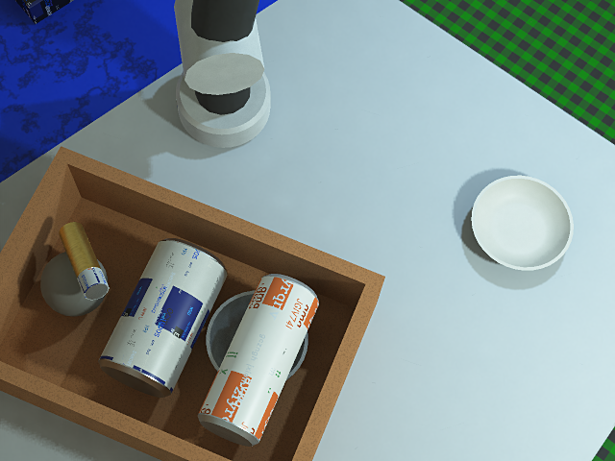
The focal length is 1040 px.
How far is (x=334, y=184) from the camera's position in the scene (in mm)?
971

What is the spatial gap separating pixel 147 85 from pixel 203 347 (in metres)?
0.268

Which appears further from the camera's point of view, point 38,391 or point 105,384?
point 105,384

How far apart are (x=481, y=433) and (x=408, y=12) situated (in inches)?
16.78

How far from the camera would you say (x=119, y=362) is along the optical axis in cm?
83.2

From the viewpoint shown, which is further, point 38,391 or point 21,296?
point 21,296

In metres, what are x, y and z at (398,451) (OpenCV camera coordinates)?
(0.077, 0.188, 0.882)

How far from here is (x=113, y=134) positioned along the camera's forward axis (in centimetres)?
98.2

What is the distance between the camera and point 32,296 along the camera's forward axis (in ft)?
3.009

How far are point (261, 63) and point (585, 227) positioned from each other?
34.2 cm

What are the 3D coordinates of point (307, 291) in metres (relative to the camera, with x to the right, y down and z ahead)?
(0.000, 0.050, 0.847)

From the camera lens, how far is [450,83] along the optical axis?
1016 mm

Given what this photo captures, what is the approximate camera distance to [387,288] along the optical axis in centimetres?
93.5

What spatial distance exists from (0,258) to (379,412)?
34.4 centimetres

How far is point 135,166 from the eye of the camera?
97.0 centimetres

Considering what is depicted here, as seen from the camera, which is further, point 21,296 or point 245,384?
point 21,296

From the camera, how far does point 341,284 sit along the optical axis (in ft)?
2.893

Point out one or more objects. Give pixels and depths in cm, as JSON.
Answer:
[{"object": "battery", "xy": [84, 260], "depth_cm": 85.0}, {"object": "bowl", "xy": [522, 223], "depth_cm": 95.9}, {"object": "can", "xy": [258, 359], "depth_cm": 81.7}]
